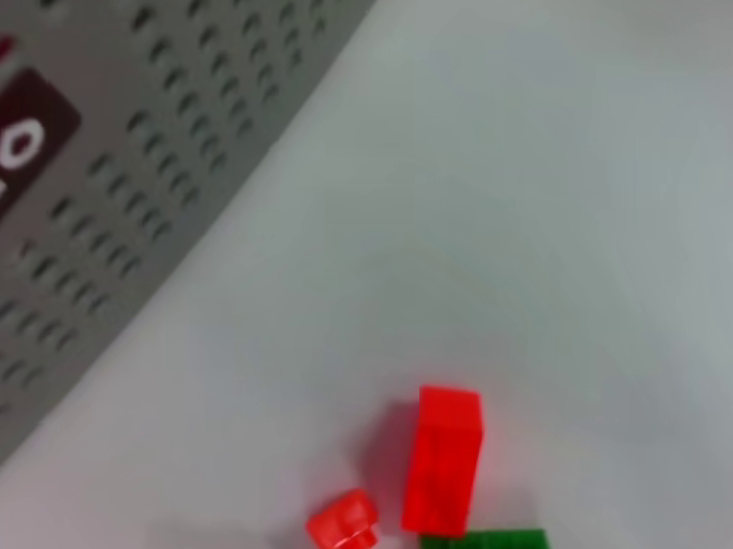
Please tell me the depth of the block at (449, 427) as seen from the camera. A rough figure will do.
0.20 metres

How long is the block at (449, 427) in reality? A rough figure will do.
0.03 metres

